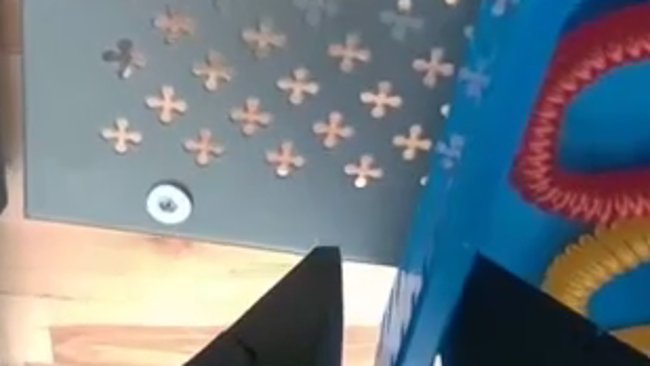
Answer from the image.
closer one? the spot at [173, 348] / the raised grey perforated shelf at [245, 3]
I'd say the raised grey perforated shelf at [245, 3].
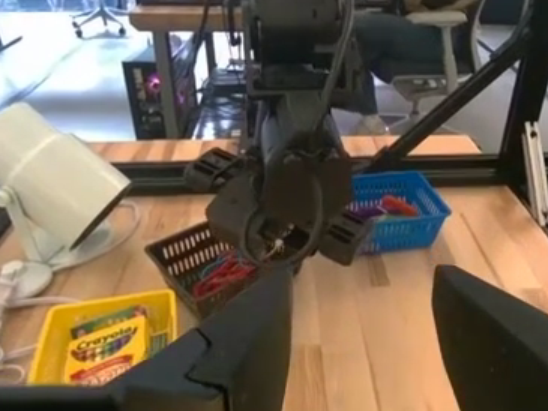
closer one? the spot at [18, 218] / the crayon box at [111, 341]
I'd say the crayon box at [111, 341].
